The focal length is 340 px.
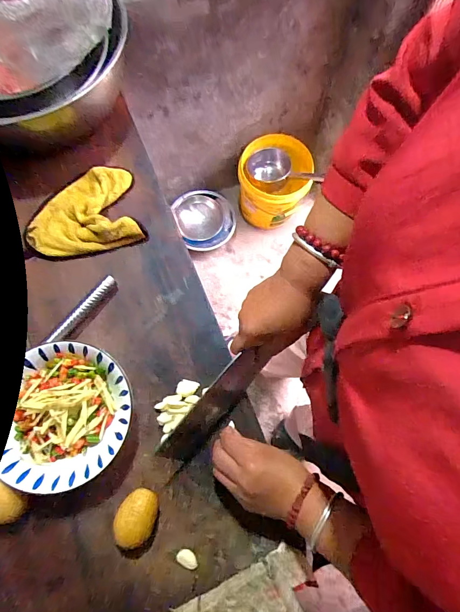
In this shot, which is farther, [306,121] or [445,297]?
[306,121]

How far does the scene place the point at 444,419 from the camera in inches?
5.67

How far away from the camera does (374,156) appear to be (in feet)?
0.997

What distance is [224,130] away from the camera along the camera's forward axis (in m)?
1.151

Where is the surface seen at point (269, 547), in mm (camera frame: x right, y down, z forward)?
(51, 313, 438)

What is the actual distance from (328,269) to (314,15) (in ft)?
3.046

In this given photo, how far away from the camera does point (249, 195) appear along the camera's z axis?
3.978 feet

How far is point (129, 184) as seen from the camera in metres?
0.562

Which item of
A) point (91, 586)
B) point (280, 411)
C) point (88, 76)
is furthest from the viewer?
point (280, 411)

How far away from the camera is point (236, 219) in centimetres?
135.2

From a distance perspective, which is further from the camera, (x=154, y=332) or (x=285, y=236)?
(x=285, y=236)

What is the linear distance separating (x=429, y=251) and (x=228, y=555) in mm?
452

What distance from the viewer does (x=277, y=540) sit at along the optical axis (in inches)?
17.39

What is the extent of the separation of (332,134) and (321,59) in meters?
0.289

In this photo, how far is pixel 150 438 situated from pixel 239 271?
3.198 feet

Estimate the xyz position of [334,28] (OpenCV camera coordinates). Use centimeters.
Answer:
(29.4, -77.9, 94.9)

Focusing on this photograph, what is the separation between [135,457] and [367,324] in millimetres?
400

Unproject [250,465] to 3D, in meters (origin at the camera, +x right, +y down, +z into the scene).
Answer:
(0.023, 0.181, 0.383)

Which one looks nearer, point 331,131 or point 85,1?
point 85,1

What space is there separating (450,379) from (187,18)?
3.140 ft

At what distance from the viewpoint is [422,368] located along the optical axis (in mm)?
156

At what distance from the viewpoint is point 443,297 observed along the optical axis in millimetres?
150

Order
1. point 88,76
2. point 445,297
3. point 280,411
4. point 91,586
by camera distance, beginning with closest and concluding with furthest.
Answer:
point 445,297 → point 91,586 → point 88,76 → point 280,411
